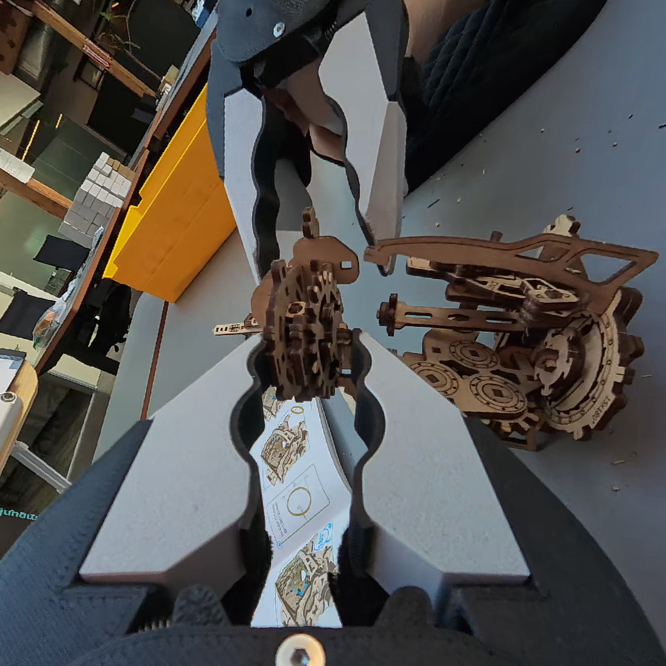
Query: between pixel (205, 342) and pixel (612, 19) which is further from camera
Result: Pixel (205, 342)
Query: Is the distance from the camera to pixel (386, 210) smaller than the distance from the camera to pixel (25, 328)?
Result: Yes
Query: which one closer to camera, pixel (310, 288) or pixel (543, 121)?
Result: Pixel (310, 288)
